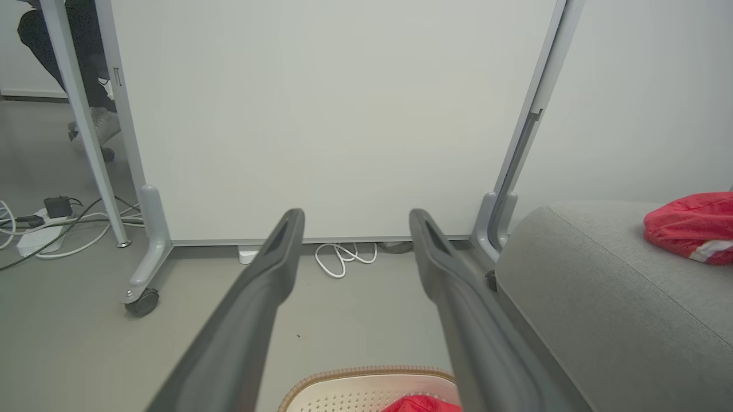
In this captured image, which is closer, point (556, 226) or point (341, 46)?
point (556, 226)

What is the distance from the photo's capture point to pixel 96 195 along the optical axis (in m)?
1.03

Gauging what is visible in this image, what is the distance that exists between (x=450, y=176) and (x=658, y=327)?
547mm

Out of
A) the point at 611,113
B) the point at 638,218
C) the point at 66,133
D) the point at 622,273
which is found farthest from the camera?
the point at 66,133

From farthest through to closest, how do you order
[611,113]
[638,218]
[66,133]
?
1. [66,133]
2. [611,113]
3. [638,218]

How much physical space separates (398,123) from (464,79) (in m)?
0.20

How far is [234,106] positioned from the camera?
635mm

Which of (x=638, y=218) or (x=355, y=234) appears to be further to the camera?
(x=355, y=234)

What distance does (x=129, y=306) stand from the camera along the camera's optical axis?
2.007 feet

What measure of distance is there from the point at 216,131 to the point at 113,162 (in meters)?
1.19

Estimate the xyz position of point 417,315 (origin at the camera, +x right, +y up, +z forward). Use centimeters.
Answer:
(13.1, -30.7, 72.3)

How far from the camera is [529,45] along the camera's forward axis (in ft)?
2.26

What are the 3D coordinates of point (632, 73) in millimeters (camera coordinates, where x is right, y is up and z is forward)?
(761, 356, 769)

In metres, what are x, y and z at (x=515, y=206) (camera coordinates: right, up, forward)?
(0.495, -0.032, 0.934)

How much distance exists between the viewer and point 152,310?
644mm

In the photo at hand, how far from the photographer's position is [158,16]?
0.53 metres

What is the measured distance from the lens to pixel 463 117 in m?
0.75

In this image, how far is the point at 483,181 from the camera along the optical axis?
860 mm

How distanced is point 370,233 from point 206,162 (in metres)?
0.49

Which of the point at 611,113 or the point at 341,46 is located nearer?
the point at 341,46

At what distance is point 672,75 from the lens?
792 millimetres

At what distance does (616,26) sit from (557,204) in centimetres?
52.2

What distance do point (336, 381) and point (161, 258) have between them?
1.927ft
